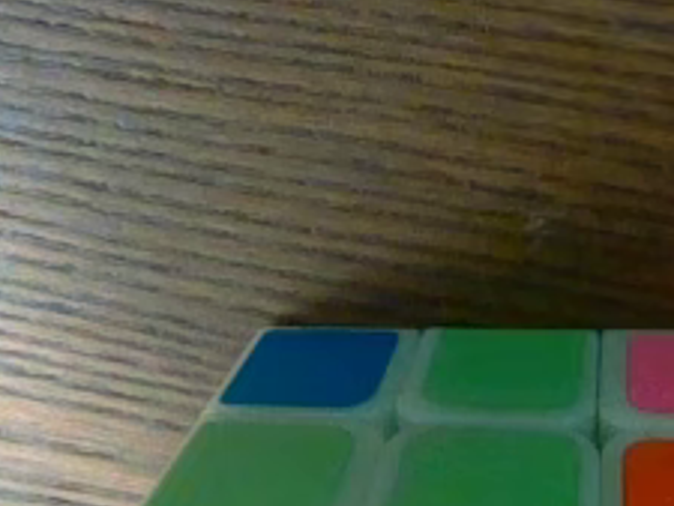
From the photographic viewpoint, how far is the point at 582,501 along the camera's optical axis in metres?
0.074

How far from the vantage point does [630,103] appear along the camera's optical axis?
90 millimetres

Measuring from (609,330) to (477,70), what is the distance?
31 mm

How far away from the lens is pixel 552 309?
101 mm

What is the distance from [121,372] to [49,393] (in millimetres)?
11

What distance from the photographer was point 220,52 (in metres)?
0.099

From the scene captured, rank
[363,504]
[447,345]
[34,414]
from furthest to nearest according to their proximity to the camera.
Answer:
[34,414] → [447,345] → [363,504]

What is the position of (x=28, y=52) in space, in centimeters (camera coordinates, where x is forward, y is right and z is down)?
(10.5, -3.1, -2.0)

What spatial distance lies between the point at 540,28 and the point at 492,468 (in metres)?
0.041

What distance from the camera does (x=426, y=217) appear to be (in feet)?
0.331

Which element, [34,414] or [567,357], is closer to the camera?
[567,357]

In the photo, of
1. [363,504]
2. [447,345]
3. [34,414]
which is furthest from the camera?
[34,414]

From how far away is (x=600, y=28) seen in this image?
0.088 meters

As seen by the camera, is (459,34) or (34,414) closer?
(459,34)

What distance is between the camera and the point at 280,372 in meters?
0.096

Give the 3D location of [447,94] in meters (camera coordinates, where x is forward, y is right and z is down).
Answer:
(0.094, 0.011, -0.015)

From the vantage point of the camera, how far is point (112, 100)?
0.104 meters

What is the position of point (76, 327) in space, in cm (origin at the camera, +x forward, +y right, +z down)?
(11.8, -2.9, 0.9)

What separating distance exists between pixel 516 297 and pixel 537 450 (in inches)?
0.96

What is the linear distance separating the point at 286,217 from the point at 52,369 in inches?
1.47

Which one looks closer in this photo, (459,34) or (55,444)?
(459,34)

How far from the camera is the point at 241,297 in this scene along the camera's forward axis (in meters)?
0.110
